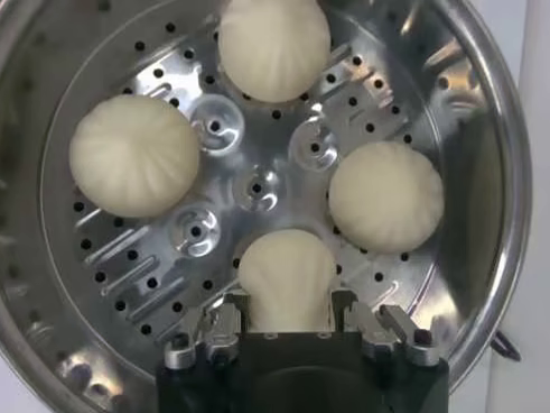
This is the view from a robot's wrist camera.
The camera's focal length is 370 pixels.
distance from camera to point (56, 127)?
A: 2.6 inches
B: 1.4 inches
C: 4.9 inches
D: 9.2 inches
D
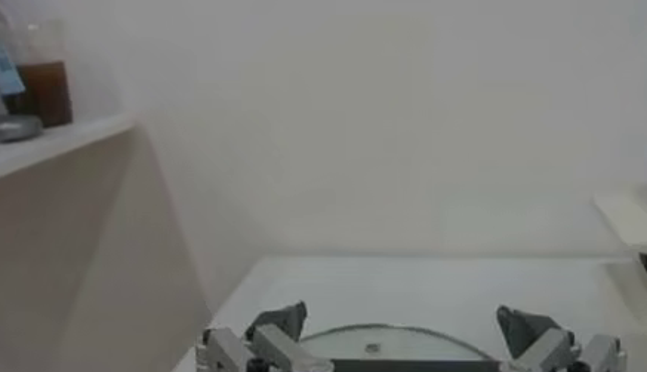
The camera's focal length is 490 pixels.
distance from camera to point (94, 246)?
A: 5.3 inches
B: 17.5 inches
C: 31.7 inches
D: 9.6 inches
C
